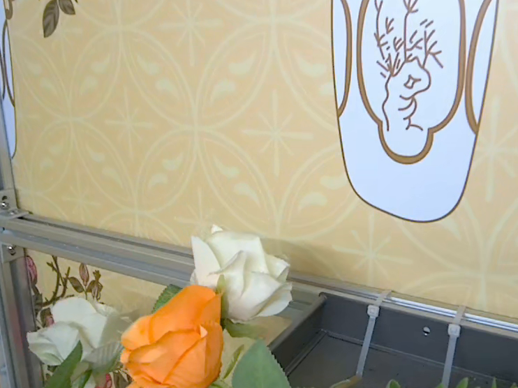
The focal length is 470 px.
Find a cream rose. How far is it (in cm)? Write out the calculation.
Pixel: (237, 269)
Edges: (204, 237), (280, 311)
Size in pixels = sqrt((280 - 204)^2 + (311 - 237)^2) = 106 px
True size: about 7.0 cm
Depth = focal length * true size / size in pixels = 470 * 7.0 / 106 = 31.0 cm
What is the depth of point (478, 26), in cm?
33.2
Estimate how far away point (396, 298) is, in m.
0.386
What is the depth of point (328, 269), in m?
0.424
